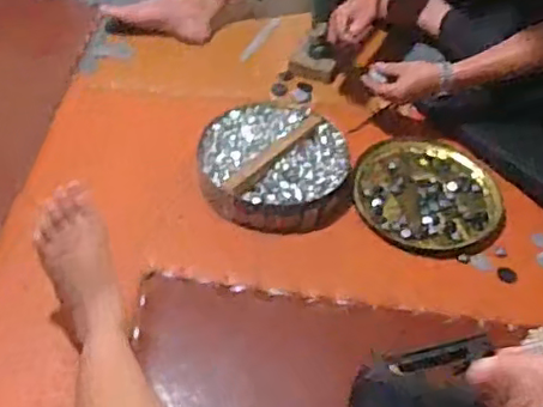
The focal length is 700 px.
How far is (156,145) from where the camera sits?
1233mm

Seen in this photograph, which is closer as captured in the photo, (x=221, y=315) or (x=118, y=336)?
(x=118, y=336)

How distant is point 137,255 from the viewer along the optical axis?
1075 millimetres

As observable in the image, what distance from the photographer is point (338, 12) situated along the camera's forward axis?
1.256 metres

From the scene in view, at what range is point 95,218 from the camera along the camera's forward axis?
36.68 inches

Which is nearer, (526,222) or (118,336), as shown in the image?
(118,336)

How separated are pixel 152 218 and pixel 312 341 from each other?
0.321 meters

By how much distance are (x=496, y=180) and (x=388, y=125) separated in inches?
8.76

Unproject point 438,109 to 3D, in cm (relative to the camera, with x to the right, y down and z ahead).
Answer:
(31.2, -17.6, 131.2)

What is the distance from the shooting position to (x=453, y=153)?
1.267m

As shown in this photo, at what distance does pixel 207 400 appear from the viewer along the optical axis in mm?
944

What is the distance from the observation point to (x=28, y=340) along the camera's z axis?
0.960m

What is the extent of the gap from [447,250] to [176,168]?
472mm

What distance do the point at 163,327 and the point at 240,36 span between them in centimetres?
71.8

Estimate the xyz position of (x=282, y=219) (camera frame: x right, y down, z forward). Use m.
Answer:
(0.017, 0.026, 1.129)

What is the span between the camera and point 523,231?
3.794 feet

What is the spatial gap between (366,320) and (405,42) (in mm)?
710

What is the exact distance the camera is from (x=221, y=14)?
4.826 feet

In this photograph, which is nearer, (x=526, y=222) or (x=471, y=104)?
(x=526, y=222)

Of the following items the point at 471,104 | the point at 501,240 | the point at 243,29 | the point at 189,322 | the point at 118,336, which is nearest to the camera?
the point at 118,336

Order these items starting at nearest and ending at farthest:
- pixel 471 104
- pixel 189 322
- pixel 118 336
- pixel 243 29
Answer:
pixel 118 336, pixel 189 322, pixel 471 104, pixel 243 29

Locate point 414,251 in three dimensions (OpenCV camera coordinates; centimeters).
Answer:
(23.1, 7.9, 113.4)

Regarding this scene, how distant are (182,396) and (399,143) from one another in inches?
24.51
